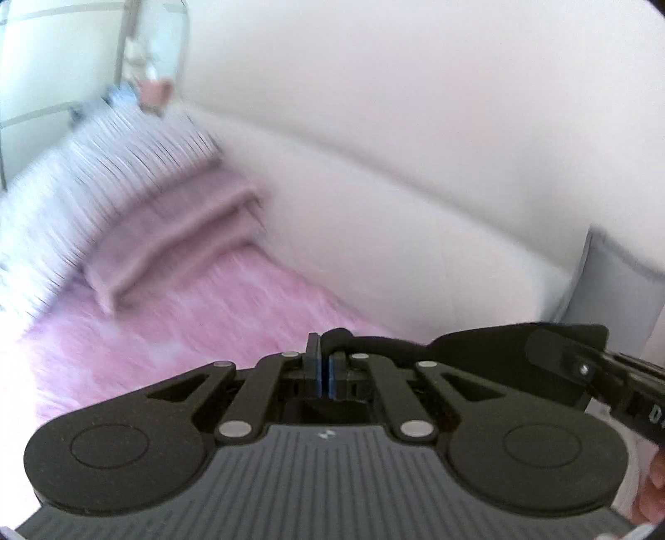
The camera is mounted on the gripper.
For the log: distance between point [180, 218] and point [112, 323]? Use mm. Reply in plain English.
I'd say 256 mm.

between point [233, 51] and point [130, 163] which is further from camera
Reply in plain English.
Point [233, 51] is farther.

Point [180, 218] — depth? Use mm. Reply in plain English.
Estimated at 574 mm.

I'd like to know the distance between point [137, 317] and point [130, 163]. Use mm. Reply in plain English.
They're about 309 mm apart.

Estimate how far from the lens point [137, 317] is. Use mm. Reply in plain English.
Estimated at 535 mm.

